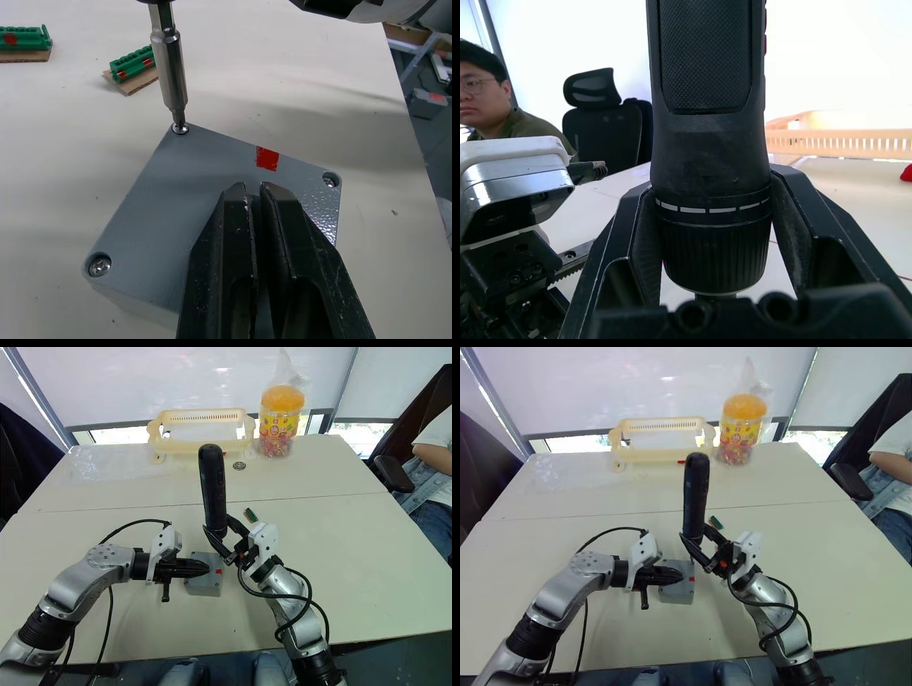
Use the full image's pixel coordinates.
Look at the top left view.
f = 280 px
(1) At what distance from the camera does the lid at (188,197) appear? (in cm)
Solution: 10.1 cm
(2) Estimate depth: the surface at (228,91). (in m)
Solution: 0.216 m
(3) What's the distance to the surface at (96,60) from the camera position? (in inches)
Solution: 8.4 in
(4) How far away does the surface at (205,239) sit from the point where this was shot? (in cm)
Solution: 7.6 cm
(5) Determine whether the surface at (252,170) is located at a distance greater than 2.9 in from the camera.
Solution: Yep
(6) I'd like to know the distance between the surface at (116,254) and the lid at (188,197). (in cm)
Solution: 3.0 cm
